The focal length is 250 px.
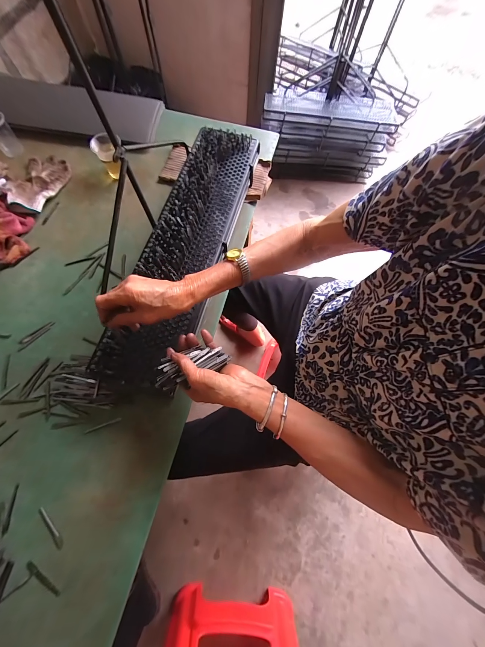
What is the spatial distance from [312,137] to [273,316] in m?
1.161

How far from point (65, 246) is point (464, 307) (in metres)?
0.686

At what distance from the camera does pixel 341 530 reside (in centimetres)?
86.4

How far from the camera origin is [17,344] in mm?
480

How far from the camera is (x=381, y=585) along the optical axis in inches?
32.82

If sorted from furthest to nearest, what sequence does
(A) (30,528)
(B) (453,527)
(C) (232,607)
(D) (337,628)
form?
(D) (337,628) > (C) (232,607) > (A) (30,528) > (B) (453,527)

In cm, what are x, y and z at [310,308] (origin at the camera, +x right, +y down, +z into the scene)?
(15.2, -3.4, 54.5)

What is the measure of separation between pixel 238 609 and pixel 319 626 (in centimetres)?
32.8

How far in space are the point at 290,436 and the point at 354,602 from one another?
39.90 inches

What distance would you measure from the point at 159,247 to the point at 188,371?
0.838ft

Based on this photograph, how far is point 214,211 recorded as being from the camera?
20.43 inches

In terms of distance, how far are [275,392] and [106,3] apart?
1.364m

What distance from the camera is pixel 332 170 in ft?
4.657

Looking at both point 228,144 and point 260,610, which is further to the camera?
point 260,610

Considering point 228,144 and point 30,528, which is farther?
point 228,144

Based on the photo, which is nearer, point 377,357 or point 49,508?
point 377,357

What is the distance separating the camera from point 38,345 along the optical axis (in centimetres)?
47.7

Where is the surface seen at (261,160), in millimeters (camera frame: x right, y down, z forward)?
(50, -427, 643)

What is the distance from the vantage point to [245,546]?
0.865 m

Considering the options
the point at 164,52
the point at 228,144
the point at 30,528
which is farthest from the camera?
the point at 164,52

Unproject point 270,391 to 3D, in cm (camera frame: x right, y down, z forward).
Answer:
(3.7, 8.9, 32.5)

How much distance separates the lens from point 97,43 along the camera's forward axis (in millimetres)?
1237

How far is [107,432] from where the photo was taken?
0.433 m
